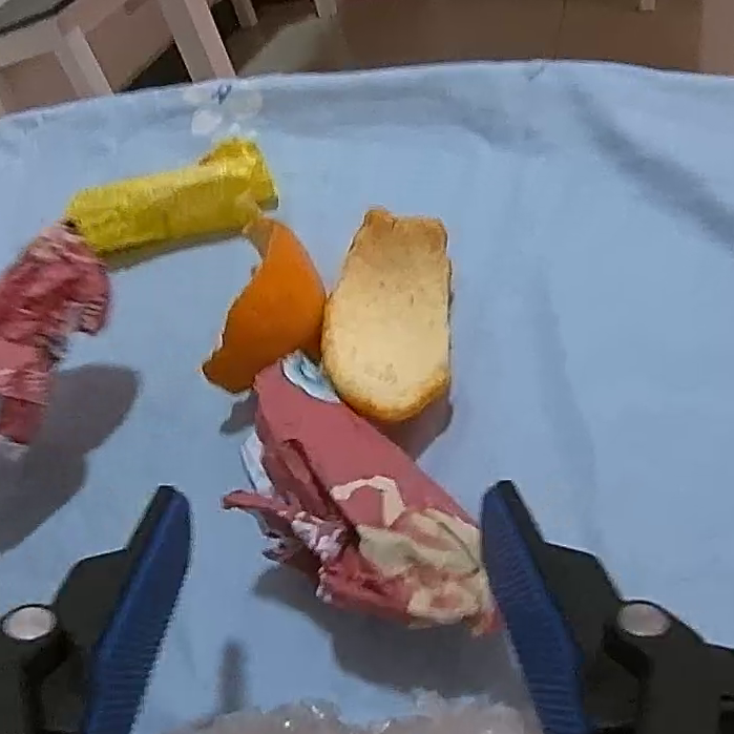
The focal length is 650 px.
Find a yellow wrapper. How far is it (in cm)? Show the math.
Position in the image: (171, 201)
Opposite edges: (159, 172), (184, 243)
Apparent size = √((184 − 159)² + (243 − 172)²) = 75 px
True size ≈ 3.1 cm
Distance = focal length × true size / apparent size = 650 × 3.1 / 75 = 26.9 cm
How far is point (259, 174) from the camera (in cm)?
24.6
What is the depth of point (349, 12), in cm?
155.2
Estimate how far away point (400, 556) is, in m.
0.118
